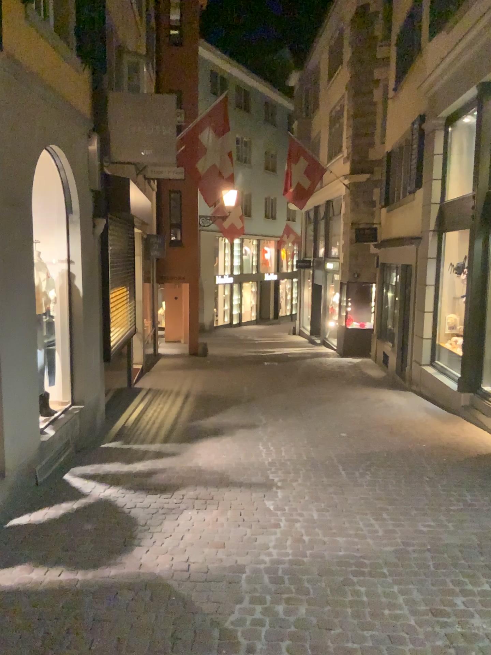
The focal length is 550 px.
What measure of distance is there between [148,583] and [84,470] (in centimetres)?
203

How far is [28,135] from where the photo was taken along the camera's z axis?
4.29 meters

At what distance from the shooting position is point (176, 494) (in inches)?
172

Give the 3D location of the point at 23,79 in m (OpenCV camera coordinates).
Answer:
(-1.74, -1.89, 4.28)

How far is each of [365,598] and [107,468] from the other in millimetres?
2743

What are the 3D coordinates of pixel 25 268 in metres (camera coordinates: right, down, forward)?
(-1.68, -0.40, 4.19)

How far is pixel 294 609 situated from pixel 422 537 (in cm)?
133

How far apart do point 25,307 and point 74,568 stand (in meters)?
1.99

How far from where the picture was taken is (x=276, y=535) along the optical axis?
12.1ft

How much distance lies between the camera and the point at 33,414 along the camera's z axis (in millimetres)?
4297

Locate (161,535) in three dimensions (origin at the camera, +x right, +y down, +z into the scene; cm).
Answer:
(-55, 142, 362)

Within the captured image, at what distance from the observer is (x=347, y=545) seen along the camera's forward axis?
11.7ft

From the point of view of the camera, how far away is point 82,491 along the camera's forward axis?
14.3 feet

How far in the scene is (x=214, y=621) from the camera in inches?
105

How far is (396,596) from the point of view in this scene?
296 cm

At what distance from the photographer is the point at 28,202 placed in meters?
4.17
